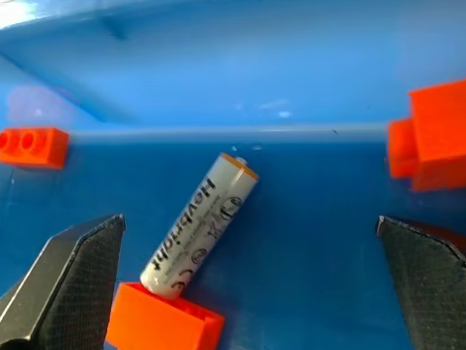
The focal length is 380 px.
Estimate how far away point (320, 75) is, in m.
0.097
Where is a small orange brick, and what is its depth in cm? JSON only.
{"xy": [163, 333], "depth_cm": 12.1}
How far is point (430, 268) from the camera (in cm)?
7.7
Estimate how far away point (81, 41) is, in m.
0.096
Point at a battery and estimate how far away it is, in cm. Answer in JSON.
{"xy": [201, 227], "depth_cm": 12.7}
